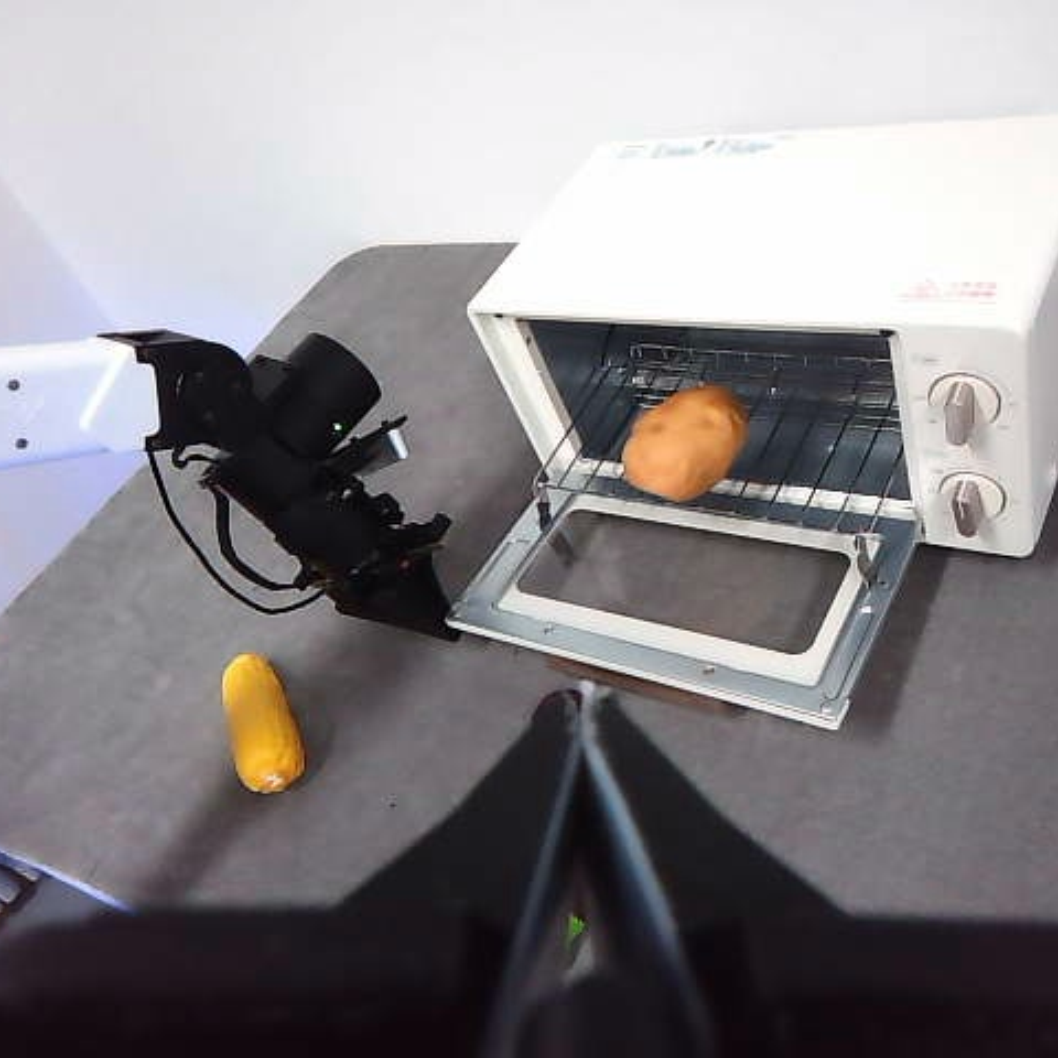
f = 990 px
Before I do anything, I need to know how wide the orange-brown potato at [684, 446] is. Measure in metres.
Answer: Probably around 0.065 metres.
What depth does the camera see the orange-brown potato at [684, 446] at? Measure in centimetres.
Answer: Somewhere near 61.7 centimetres.
